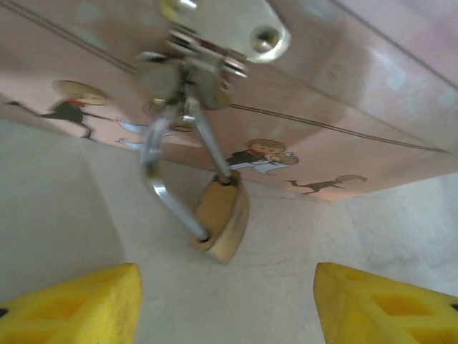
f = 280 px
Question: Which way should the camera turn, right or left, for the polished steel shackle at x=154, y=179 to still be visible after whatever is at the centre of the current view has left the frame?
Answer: Left.

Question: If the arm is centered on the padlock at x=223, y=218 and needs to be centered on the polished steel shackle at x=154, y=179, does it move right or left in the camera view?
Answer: Left.

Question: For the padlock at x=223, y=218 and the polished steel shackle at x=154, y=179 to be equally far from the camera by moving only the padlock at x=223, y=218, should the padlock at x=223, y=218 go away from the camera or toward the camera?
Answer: Toward the camera.

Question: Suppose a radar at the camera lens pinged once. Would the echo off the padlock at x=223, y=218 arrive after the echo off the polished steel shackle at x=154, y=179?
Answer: Yes.

